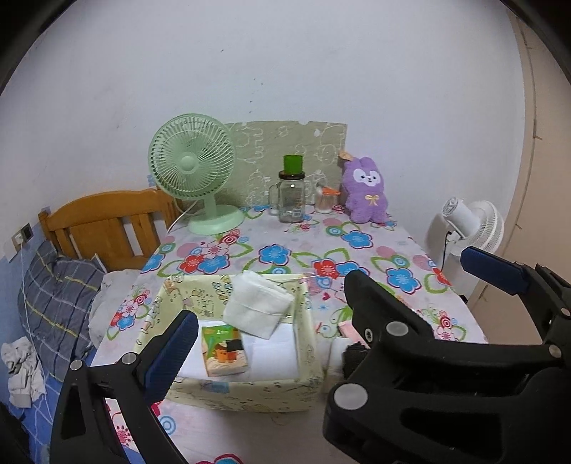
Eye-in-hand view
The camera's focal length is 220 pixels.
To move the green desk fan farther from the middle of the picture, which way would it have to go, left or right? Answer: left
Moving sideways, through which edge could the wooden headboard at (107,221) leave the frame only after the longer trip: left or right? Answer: right
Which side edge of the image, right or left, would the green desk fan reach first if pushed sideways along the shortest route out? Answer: left
